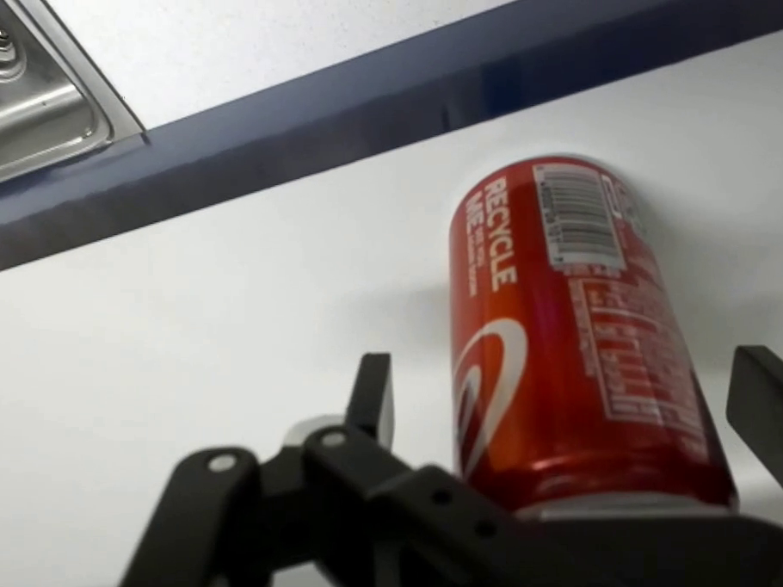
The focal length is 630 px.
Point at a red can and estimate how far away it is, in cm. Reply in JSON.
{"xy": [584, 423], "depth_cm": 11.7}
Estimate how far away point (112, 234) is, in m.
0.194
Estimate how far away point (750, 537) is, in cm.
8.8
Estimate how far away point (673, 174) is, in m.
0.179
